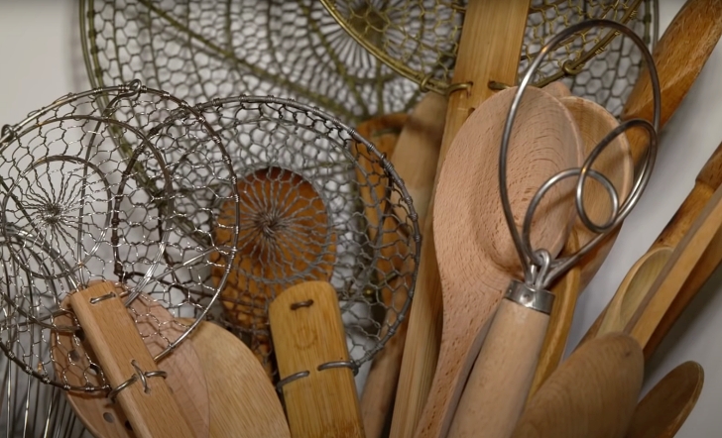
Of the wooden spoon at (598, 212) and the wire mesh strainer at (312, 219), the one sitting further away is the wire mesh strainer.
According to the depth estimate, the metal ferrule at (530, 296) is 41.5 cm from the camera.
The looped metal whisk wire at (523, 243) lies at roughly 41.7 cm from the camera.
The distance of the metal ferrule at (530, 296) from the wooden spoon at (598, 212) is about 6.7 cm.
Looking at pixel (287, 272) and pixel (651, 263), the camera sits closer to pixel (651, 263).
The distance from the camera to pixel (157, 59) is 57.8 cm.
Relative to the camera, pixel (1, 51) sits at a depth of 57.7 cm.
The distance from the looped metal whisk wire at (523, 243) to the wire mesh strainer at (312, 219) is 16.2 cm.
